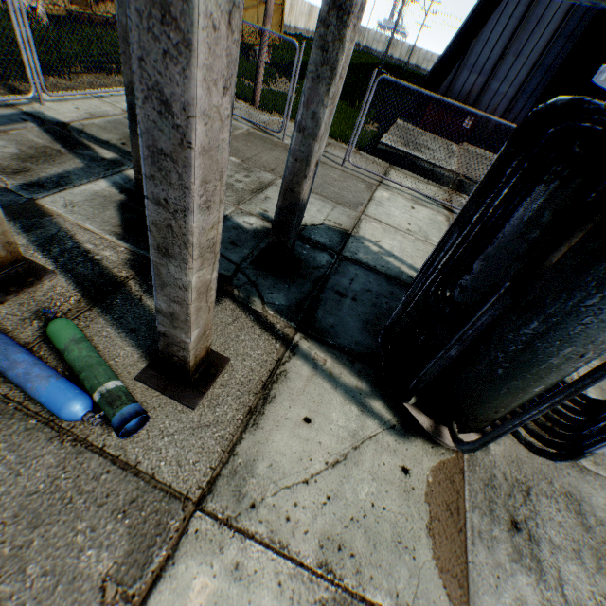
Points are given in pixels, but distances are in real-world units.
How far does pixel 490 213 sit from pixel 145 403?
4034 millimetres

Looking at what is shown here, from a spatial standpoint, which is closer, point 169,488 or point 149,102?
point 149,102

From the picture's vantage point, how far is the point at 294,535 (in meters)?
2.24

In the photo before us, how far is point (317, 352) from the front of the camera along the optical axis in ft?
11.6

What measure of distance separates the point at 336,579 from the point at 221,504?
0.96 meters

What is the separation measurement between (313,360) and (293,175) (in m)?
2.13

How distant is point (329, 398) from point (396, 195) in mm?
6461

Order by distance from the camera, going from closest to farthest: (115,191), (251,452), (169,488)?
(169,488) → (251,452) → (115,191)

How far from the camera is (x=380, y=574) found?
222cm

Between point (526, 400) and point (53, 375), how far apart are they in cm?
392

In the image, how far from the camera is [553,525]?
2.82 meters

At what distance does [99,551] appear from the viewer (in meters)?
1.92

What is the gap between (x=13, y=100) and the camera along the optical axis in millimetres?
5617

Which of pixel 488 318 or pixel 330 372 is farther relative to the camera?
pixel 330 372

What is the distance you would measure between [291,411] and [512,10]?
16361 mm

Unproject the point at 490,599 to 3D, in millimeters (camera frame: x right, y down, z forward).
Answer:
(1419, 2241, 2287)

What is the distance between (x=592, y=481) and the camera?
10.8 ft

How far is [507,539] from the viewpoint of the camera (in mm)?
2625

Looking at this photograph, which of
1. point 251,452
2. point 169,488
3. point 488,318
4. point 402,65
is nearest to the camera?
point 488,318

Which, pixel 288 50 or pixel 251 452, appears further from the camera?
pixel 288 50

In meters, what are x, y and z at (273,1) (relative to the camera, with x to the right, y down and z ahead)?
(-0.86, -8.69, 8.73)

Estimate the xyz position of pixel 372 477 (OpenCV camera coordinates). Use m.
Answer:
(0.62, 1.55, 2.69)

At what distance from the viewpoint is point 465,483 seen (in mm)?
2881
